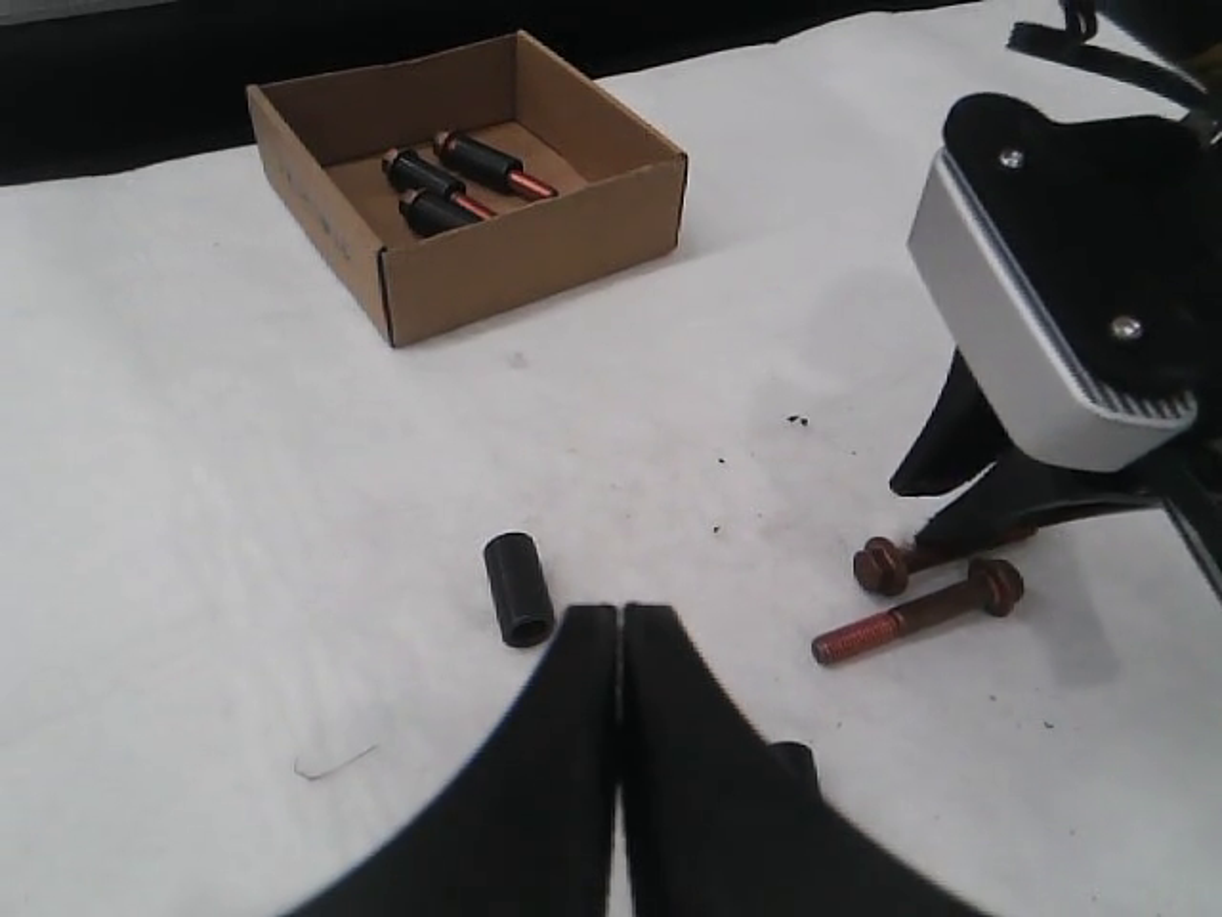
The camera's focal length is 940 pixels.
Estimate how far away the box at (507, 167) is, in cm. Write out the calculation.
Actual size ≈ 16.2 cm
Edges: (300, 224), (652, 128)
Apparent size = √((652 − 300)² + (224 − 128)²) = 365 px
Depth = focal length × actual size / apparent size = 940 × 16.2 / 365 = 41.7 cm
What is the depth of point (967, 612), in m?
0.311
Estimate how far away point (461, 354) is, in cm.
38.2
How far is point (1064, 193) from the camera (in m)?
0.194
